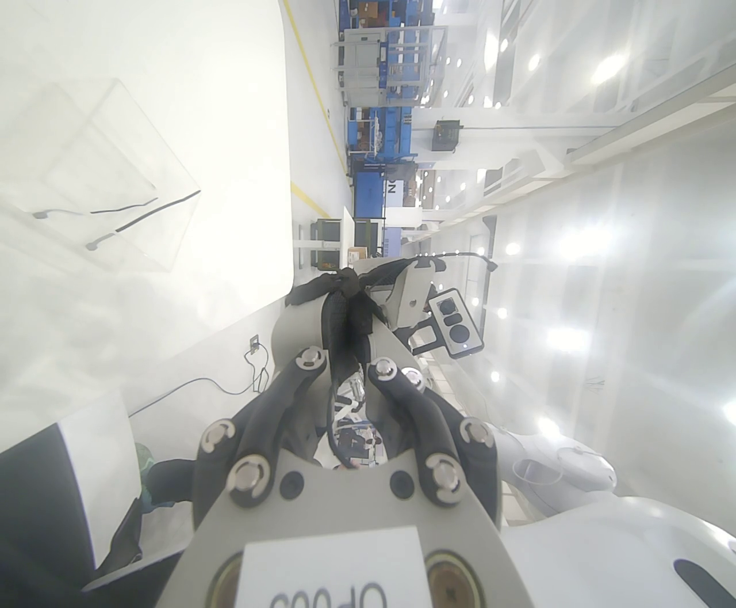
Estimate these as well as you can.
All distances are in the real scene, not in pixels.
The estimated distance from the spot at pixel 295,129 to the spot at pixel 103,135 is 2.9 metres.
The estimated distance from the spot at pixel 601,198 to the spot at pixel 112,115 is 5.7 metres.
The estimated distance from the spot at pixel 81,263 to the spot at pixel 512,342 is 6.2 metres.
Measured from the camera, the closer of the spot at pixel 81,263 and the spot at pixel 237,396 is the spot at pixel 81,263.
